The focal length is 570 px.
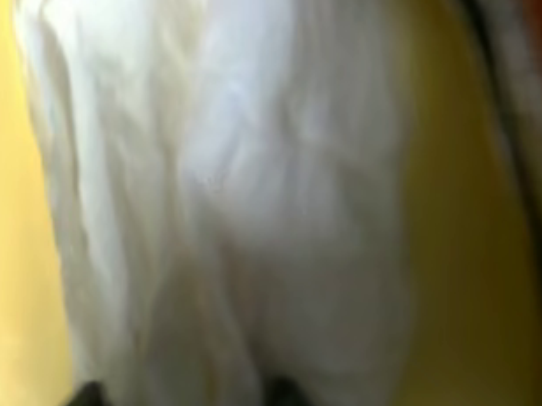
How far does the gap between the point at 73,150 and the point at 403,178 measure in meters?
0.057

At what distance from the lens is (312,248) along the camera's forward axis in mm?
95

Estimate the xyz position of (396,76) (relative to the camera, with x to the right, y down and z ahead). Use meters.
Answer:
(0.021, -0.022, 0.105)

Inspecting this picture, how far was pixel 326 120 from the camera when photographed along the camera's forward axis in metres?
0.100

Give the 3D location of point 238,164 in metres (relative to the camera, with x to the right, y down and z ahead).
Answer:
(-0.006, -0.006, 0.095)

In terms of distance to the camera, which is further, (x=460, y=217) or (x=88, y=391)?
(x=460, y=217)

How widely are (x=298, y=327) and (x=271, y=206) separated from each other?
0.066 feet

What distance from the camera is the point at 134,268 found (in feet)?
0.300

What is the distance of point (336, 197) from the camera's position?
0.322 ft

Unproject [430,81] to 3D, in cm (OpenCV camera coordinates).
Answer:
(2.7, -2.1, 10.6)

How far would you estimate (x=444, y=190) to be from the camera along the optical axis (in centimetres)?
10.4

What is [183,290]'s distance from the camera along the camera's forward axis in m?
0.091

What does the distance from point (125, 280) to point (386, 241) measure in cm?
4.4

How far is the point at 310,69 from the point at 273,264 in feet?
0.112

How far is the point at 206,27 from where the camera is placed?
9.9 centimetres

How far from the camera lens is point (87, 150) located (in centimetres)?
9.6

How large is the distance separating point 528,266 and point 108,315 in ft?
0.232

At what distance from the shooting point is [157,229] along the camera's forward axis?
0.093 meters

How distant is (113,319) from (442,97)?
6.8 centimetres
